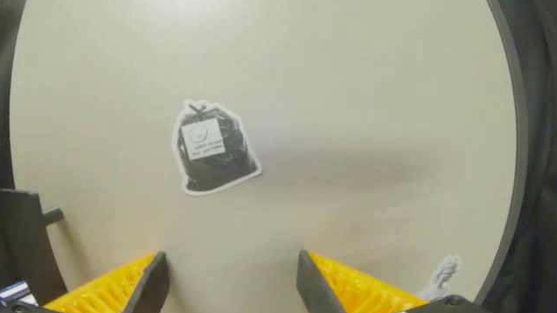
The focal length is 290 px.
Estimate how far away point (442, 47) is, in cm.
14.0
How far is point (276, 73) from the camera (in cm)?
14.4
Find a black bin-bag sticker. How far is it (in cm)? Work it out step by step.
Pixel: (217, 159)
Edge pixels: (175, 152), (245, 136)
Size in the image = sqrt((245 - 175)^2 + (152 - 136)^2) = 72 px
True size ≈ 3.7 cm
Depth = focal length * true size / size in the image = 290 * 3.7 / 72 = 14.9 cm
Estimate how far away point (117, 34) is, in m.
0.149
